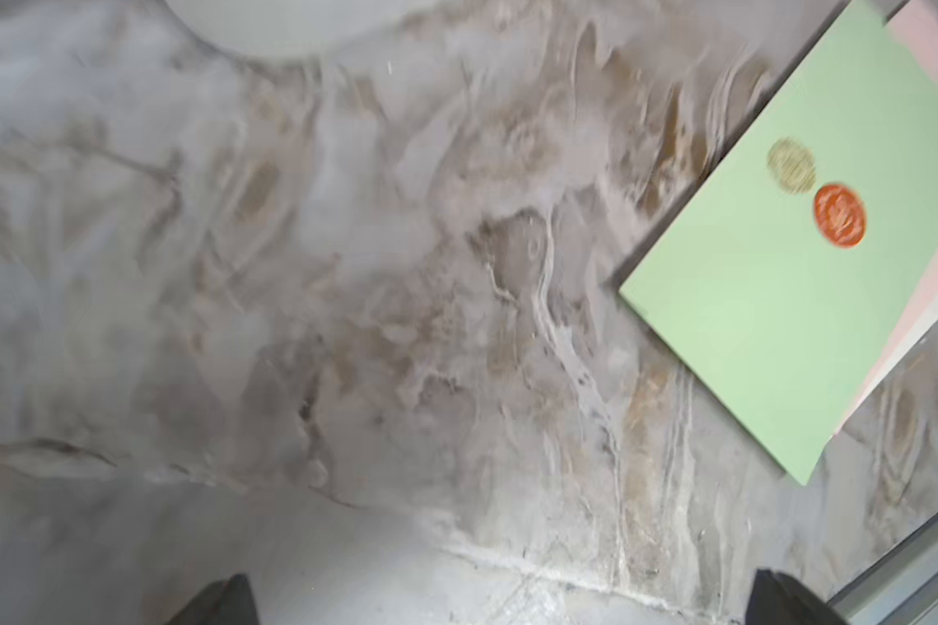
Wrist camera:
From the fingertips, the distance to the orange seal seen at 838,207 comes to 264 millimeters.
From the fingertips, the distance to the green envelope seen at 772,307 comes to 207 millimeters.
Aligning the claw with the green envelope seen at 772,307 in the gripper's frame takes 125 millimeters to the right and 33 millimeters down.
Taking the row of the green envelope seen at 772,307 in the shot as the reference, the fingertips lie below it.
